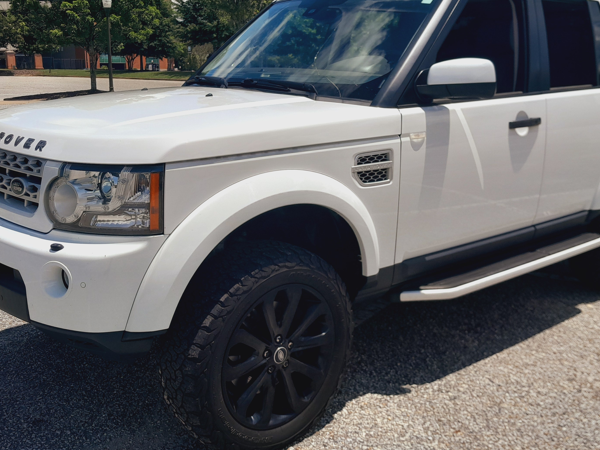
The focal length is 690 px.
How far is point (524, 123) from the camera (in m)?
3.478
